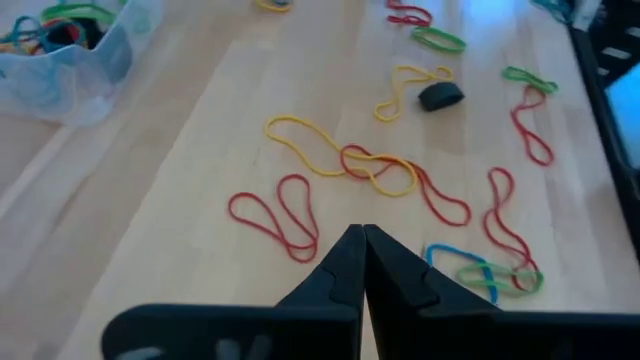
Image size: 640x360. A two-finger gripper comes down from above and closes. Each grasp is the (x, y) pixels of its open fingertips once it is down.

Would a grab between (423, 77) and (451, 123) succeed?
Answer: Yes

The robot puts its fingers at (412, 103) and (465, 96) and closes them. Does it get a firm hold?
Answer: Yes

